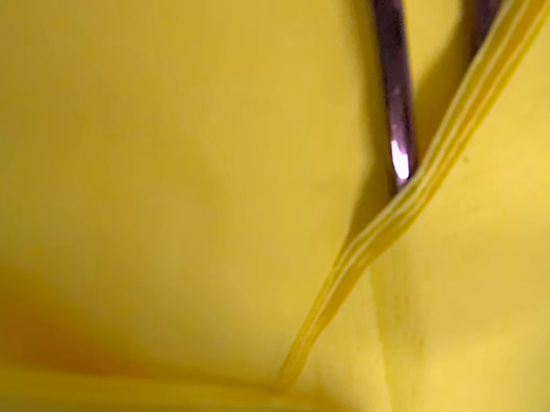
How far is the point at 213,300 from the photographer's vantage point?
2.84 inches

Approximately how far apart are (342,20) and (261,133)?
16mm

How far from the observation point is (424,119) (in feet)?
0.25

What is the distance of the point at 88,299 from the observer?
6.5 cm

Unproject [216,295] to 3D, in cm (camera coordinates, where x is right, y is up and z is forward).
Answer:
(-0.7, -1.0, 7.2)

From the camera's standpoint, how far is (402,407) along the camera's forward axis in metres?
0.10

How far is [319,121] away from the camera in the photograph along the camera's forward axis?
0.07m

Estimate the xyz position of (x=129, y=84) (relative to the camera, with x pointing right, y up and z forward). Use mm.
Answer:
(-15, 12, 59)

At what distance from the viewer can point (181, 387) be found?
0.07 meters

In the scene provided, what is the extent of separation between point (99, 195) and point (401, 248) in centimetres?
4.4

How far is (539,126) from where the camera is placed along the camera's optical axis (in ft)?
0.27

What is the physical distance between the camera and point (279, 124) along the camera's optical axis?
0.07 meters

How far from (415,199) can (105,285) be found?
0.04 m

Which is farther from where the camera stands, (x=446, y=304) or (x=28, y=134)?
(x=446, y=304)

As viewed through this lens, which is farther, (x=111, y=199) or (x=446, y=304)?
(x=446, y=304)

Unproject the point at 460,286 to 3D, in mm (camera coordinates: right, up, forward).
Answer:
(32, -12, 89)

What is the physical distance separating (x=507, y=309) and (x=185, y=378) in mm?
57

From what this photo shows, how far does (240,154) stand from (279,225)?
1.1 cm

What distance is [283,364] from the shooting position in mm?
81
